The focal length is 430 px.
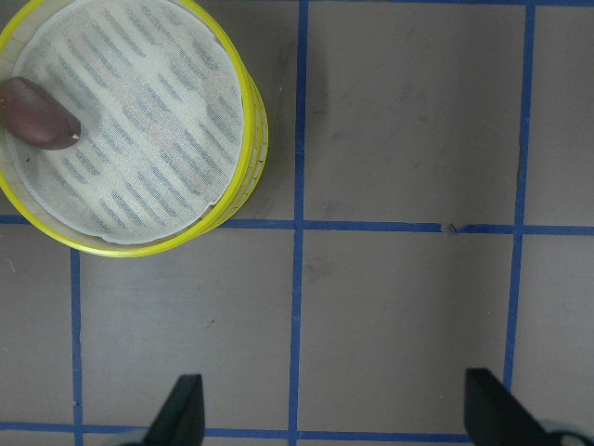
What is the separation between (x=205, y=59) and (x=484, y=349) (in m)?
0.41

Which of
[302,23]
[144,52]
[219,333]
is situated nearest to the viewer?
[144,52]

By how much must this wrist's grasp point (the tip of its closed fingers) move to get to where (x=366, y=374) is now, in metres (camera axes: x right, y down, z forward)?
(0.060, 0.113, 0.321)

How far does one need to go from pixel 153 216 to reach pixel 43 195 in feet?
0.31

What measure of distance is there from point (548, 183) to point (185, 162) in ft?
1.23

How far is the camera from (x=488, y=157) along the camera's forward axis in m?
0.46

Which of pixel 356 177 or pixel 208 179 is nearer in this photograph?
pixel 208 179

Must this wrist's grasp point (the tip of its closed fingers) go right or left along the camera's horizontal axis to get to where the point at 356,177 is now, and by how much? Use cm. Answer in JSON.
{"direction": "right", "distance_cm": 4.8}

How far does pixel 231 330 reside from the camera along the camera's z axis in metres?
0.48

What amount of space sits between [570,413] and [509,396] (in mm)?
464

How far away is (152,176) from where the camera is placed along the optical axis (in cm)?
37.6

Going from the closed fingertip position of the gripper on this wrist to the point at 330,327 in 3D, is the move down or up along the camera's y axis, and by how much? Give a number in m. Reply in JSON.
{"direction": "down", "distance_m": 0.059}

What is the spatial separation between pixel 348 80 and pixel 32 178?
0.31 meters

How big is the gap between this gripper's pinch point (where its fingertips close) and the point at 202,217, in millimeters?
242

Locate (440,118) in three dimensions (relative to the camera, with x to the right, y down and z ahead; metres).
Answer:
(0.146, -0.108, 0.455)

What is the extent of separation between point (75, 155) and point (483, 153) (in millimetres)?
400

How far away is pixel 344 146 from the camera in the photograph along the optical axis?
458 millimetres

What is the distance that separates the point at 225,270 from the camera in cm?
47.1

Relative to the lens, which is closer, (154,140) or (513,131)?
(154,140)

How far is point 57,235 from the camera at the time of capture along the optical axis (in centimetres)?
34.6

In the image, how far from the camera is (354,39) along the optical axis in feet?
1.47

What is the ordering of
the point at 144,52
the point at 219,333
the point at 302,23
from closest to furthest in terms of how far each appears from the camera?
the point at 144,52 < the point at 302,23 < the point at 219,333

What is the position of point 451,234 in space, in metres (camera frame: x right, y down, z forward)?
(0.162, 0.016, 0.466)

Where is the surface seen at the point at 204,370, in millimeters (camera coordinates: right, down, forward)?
(-110, 169, 482)

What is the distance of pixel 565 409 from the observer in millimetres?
482

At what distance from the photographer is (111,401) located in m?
0.49
